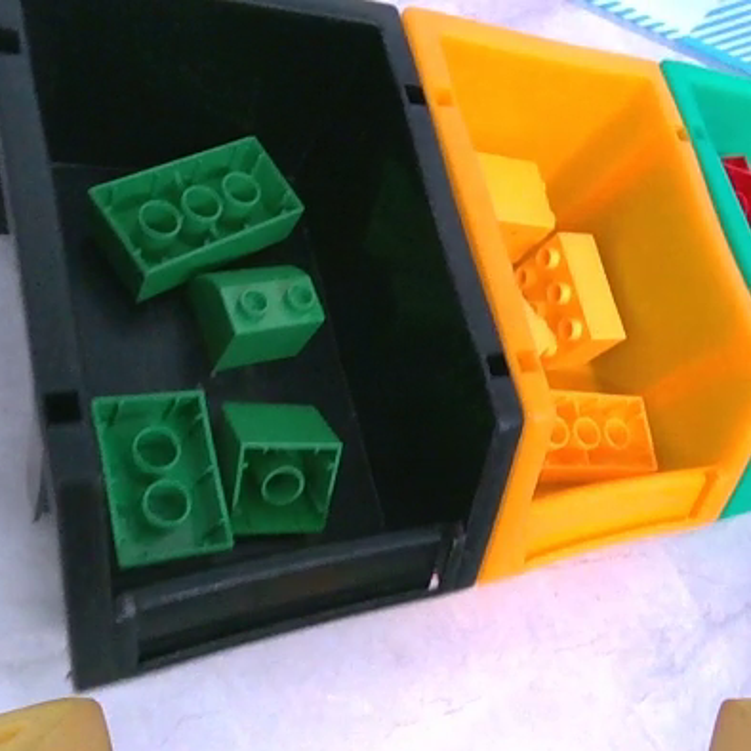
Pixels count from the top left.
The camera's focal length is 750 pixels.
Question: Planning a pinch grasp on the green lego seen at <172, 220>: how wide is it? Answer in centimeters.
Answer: Something like 3.5 cm.

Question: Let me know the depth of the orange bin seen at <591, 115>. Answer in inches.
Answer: 11.9 in.

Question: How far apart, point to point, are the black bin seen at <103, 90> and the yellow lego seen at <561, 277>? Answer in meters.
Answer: Best guess: 0.179 m.

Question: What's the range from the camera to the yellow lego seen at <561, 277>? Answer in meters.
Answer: Roughly 0.306 m from the viewpoint.

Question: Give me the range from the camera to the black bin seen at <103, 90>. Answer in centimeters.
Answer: 22.5 cm.

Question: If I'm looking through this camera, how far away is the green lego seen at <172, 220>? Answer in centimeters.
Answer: 23.8 cm.

